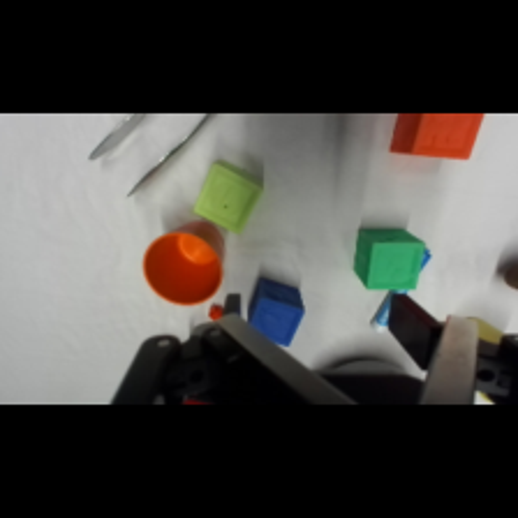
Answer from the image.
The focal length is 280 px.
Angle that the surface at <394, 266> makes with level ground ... 0 degrees
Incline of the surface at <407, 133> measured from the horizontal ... 89 degrees
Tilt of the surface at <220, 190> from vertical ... 84 degrees
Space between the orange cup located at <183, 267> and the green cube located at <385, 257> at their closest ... 151 mm
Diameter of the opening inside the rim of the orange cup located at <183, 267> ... 71 mm
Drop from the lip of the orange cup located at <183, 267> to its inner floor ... 74 mm
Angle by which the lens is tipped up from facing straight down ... 20 degrees
